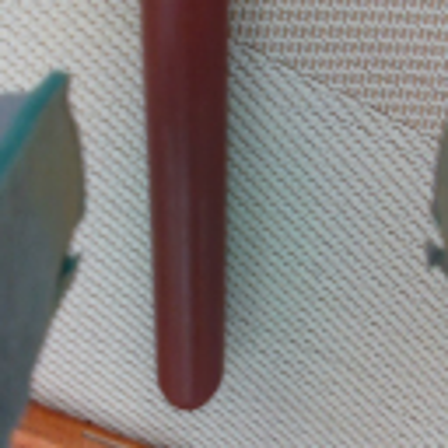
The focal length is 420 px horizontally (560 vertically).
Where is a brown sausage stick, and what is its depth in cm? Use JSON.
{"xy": [187, 201], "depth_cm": 10.8}
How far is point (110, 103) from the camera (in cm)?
12.1
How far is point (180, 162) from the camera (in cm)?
10.5
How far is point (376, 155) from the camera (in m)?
0.113
